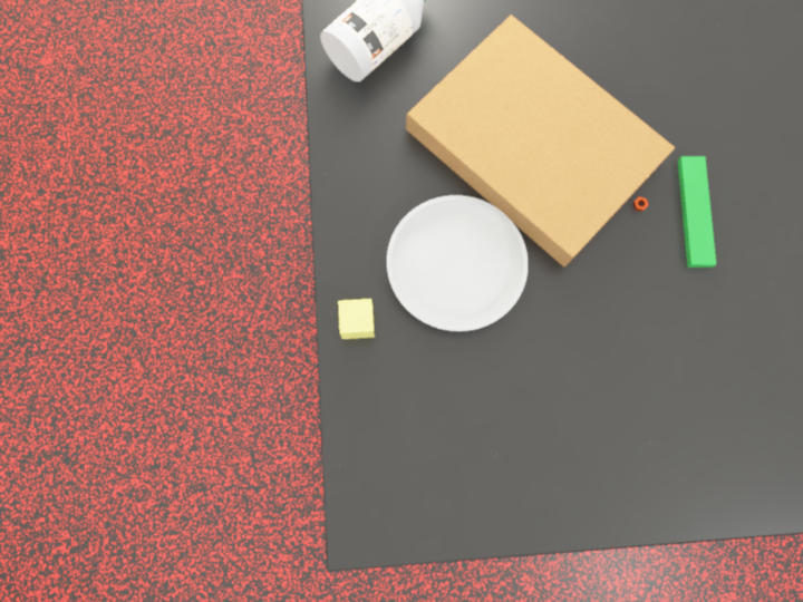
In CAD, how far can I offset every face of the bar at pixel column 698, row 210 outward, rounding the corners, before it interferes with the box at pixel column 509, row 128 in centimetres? ~1.7cm
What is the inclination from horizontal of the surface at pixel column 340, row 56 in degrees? ~90 degrees
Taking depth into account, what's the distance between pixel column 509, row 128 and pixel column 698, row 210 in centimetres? ~22.1cm
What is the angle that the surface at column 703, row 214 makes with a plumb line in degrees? ~90 degrees
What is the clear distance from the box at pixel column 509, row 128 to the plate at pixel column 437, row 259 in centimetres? ~0.5cm
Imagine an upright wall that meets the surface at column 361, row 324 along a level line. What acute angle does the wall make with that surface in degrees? ~90 degrees
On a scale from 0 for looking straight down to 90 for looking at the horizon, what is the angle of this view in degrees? ~13 degrees
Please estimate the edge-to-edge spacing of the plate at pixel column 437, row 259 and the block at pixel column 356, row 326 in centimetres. ~2.6cm
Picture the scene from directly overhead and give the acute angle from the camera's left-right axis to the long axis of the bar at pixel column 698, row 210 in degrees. ~89 degrees
